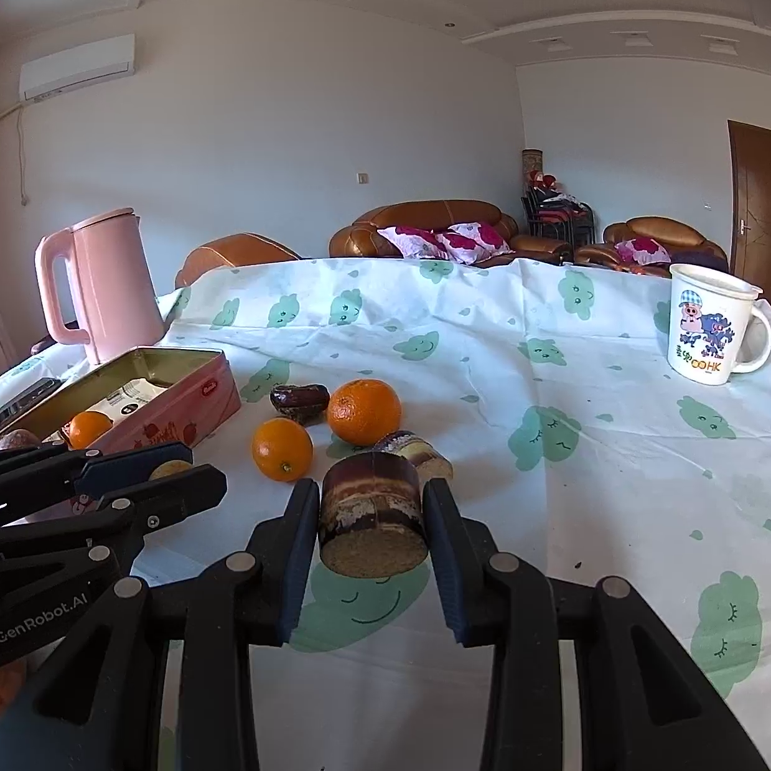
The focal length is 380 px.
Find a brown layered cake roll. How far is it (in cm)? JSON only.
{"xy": [371, 502], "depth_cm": 10.6}
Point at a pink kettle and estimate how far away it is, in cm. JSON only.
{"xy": [112, 292], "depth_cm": 44.2}
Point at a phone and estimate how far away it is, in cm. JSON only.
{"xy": [40, 390], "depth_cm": 38.1}
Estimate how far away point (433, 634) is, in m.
0.125
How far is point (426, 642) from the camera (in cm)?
12.2
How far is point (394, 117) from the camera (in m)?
2.729
